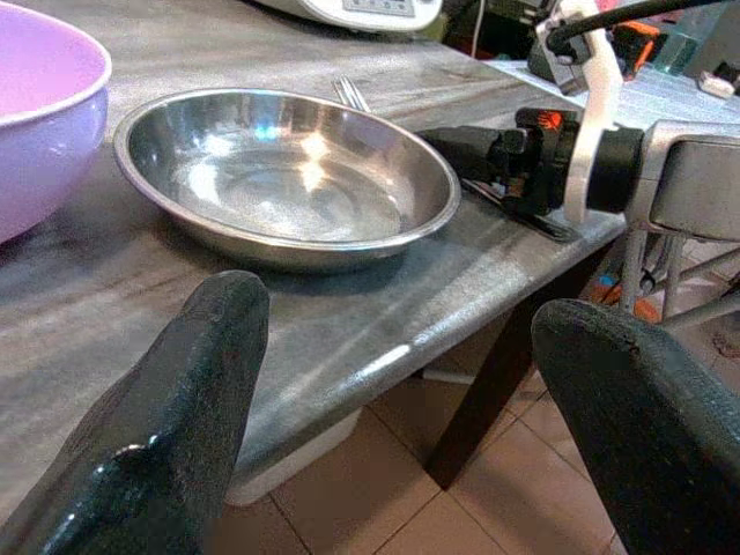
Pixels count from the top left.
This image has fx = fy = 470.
Camera-to-pixel column 445, row 439 range? Measure in m. No need to be exact.
0.85 m
Camera-to-pixel column 42, row 451 range? Measure in m. No need to be exact.
0.12 m
Camera-to-pixel column 436, row 164 range? Measure in m. No need to be exact.
0.26 m
Camera-to-pixel column 622, row 339 range? Measure in m. No need to be exact.
0.08 m
